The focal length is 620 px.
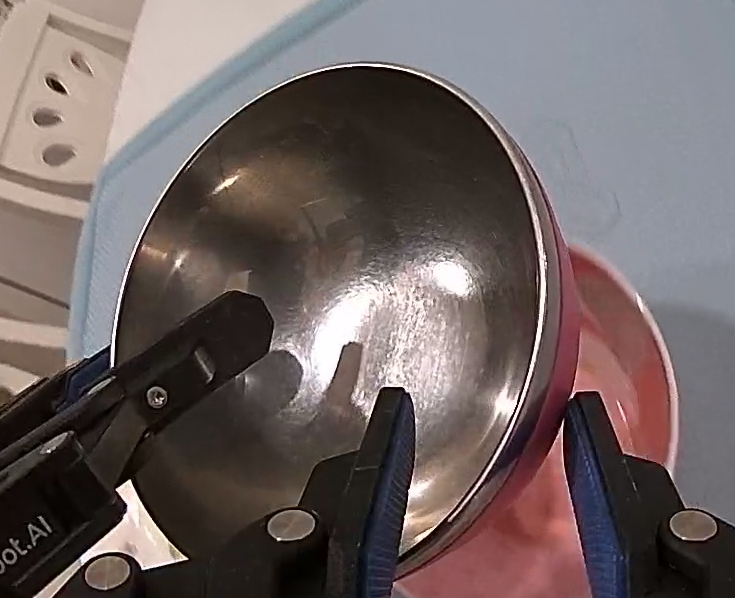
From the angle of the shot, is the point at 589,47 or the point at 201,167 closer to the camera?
the point at 201,167

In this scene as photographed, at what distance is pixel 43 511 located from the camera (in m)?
0.090

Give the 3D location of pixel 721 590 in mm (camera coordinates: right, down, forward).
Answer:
(41, 37, 60)

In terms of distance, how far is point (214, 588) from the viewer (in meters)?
0.071

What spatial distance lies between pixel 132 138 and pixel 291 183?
0.497 m

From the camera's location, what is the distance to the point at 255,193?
17.6 centimetres

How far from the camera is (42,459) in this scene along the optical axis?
9.9cm

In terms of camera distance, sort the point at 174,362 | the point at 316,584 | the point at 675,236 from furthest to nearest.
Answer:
1. the point at 675,236
2. the point at 174,362
3. the point at 316,584

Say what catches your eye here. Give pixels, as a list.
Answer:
- pink plate [623, 343]

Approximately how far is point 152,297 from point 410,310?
0.077 meters

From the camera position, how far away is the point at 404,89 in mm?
139

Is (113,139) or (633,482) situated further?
(113,139)

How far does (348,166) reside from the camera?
16.4 centimetres

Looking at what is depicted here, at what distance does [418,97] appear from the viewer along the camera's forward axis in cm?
13.8

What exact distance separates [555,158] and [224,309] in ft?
0.686

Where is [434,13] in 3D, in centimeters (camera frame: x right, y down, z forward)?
(4.1, -19.4, 38.7)

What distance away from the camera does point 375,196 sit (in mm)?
164

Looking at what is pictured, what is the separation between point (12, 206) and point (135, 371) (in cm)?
64.8
